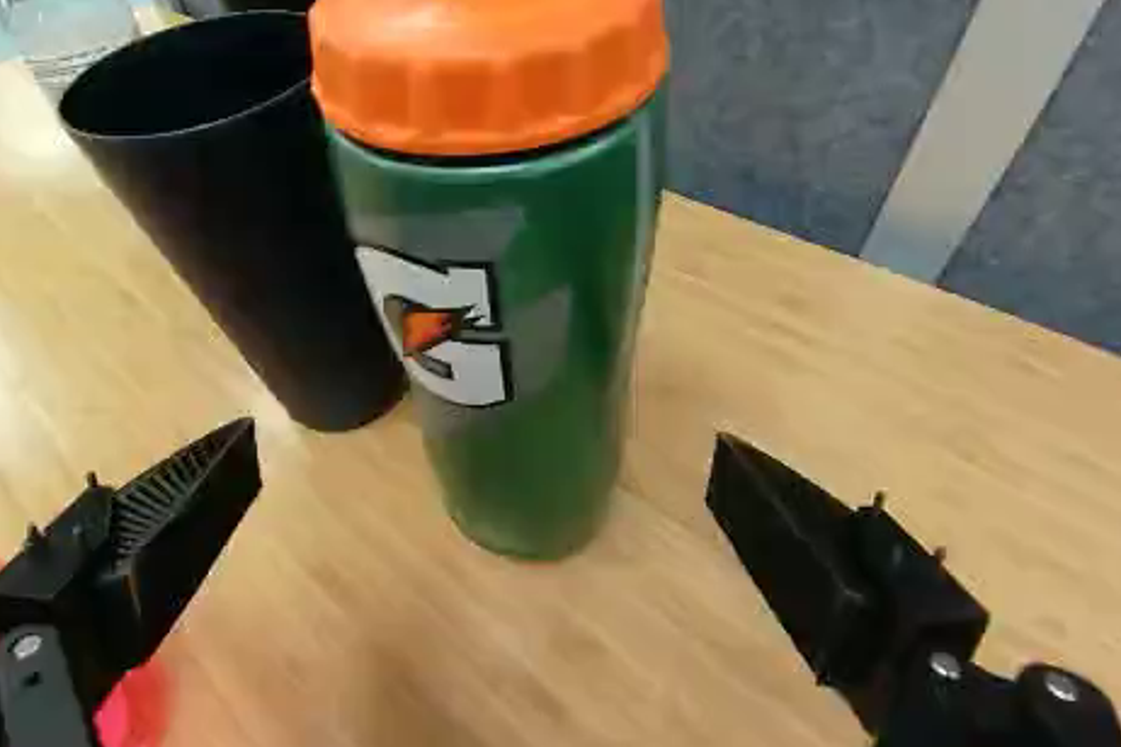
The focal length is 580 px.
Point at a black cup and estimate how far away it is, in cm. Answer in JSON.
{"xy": [231, 161], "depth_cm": 16.9}
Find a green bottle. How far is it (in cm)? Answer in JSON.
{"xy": [491, 54], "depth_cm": 9.5}
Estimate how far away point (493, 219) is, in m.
0.11
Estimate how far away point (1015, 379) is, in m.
0.27
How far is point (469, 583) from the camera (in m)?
0.24
